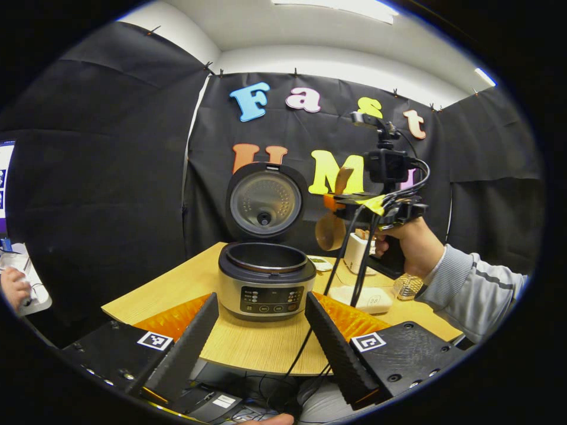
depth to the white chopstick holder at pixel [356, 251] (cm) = 70.6
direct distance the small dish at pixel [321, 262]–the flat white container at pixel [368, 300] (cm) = 37.1
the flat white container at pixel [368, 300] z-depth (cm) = 42.9
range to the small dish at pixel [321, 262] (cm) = 79.4
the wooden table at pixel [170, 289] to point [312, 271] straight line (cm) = 38.0
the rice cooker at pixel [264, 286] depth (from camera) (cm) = 33.8
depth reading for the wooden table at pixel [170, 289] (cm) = 40.4
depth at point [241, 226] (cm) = 52.4
